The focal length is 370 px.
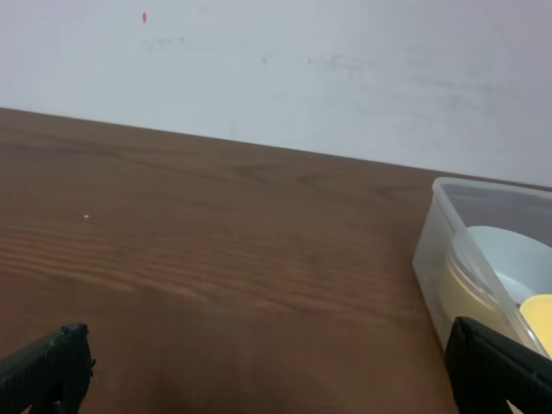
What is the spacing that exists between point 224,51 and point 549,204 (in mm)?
438

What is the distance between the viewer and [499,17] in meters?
0.50

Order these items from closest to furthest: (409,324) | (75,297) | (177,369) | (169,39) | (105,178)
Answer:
(177,369) < (75,297) < (409,324) < (105,178) < (169,39)

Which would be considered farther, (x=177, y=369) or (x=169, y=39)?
(x=169, y=39)

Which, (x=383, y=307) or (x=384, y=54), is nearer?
(x=383, y=307)

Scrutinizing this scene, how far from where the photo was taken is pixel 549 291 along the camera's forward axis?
1.135 ft

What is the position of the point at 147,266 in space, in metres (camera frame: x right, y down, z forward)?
(-0.120, 0.055, 0.345)

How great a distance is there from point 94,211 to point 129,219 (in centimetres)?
4.1

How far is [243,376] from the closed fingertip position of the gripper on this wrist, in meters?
0.20

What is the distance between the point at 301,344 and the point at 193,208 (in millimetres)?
208

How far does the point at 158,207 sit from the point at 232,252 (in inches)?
4.40

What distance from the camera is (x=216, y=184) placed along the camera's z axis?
487 mm

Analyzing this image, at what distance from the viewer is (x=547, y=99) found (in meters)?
0.55

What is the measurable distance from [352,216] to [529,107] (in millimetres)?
331

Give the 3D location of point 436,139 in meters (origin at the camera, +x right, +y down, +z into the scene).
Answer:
(0.250, -0.105, 0.591)

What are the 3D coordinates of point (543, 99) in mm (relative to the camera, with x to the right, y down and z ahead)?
(388, -156, 552)

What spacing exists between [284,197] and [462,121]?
1.013 feet

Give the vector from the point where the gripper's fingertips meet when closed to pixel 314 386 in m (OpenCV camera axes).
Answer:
(0.032, 0.096, 0.175)

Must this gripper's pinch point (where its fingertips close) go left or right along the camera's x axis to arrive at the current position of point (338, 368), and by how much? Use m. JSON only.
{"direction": "right", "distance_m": 0.052}

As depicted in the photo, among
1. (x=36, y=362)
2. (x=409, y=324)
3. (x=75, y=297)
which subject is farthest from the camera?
(x=409, y=324)

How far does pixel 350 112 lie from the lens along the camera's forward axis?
57.3 cm

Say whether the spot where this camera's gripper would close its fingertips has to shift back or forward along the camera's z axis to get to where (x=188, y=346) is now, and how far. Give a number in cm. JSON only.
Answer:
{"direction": "forward", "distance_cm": 18.5}

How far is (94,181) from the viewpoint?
0.45m

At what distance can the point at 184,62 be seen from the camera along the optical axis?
54.1 centimetres

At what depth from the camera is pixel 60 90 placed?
1.866ft

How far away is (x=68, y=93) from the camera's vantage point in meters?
0.57

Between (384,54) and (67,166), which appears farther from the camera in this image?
(384,54)
